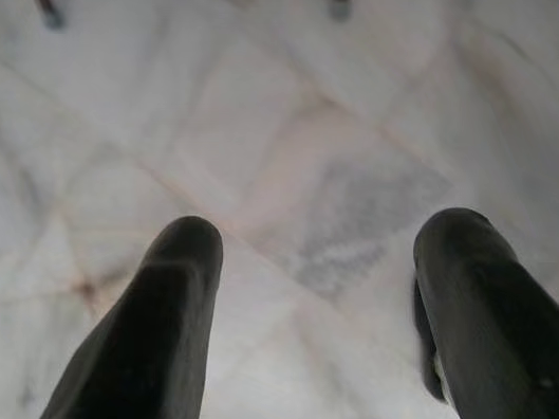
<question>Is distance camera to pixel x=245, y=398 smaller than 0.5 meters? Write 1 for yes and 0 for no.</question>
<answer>0</answer>
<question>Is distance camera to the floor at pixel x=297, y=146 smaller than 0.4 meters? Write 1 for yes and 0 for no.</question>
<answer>0</answer>
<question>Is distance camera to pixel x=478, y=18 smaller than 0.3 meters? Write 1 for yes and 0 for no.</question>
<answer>0</answer>
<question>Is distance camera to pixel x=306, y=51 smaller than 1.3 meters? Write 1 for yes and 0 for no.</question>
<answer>1</answer>
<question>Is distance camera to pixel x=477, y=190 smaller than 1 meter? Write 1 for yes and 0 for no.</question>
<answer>1</answer>
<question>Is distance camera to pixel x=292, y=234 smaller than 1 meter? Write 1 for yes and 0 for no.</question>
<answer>1</answer>
